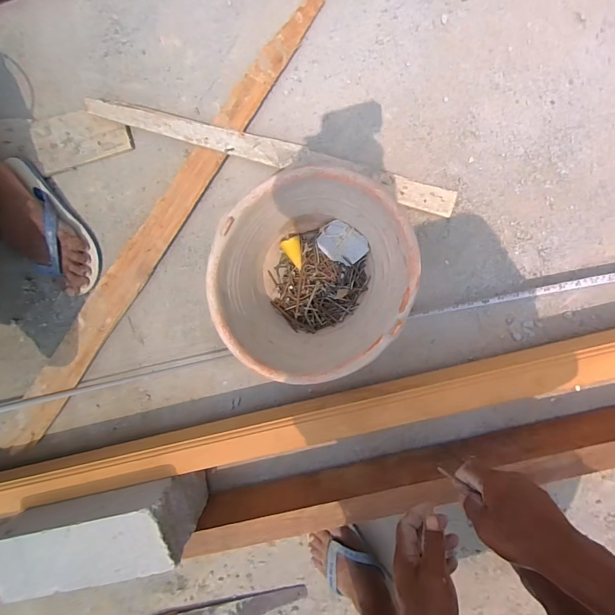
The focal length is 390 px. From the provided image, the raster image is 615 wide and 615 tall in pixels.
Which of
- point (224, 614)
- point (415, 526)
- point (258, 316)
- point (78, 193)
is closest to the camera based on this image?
point (415, 526)

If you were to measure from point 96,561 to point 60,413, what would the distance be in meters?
0.291

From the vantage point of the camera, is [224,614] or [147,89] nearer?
[147,89]

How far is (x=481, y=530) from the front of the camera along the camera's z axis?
1.229 feet

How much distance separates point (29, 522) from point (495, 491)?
28.18 inches

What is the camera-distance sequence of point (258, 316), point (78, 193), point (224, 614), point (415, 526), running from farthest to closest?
point (224, 614) → point (78, 193) → point (258, 316) → point (415, 526)

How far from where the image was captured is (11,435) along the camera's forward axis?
78.2 centimetres

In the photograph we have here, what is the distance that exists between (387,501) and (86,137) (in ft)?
2.639

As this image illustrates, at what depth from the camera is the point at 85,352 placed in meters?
0.728

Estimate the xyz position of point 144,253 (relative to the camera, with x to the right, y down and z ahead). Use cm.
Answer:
(-28.8, -9.6, 68.9)

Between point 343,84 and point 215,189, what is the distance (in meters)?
0.285

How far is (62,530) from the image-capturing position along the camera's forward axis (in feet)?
1.920

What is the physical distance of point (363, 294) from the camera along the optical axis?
0.691 meters

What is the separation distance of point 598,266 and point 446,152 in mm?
331

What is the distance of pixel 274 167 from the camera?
2.156 ft

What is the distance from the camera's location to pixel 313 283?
0.683m

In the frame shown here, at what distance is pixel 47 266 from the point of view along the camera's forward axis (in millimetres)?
676

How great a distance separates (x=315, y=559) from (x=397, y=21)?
0.974 m

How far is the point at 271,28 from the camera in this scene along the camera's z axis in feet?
2.195

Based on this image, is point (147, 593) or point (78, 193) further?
point (147, 593)

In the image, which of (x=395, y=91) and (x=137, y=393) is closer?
(x=395, y=91)

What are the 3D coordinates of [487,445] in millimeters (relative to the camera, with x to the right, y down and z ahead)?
(303, 231, 660)

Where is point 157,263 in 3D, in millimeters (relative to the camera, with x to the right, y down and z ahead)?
(-271, -80, 706)
